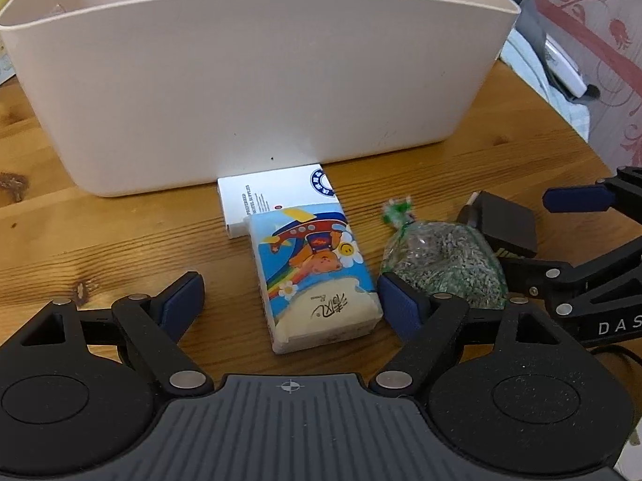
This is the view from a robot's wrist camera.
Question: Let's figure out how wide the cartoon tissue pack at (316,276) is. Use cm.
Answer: Just about 5 cm.

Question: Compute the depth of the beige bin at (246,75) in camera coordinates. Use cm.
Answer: Roughly 14 cm from the viewpoint.

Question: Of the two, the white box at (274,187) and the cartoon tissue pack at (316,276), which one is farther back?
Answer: Looks like the white box.

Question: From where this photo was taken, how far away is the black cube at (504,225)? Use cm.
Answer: 16 cm.

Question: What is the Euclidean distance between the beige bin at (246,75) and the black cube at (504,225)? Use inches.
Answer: Just about 6 in.

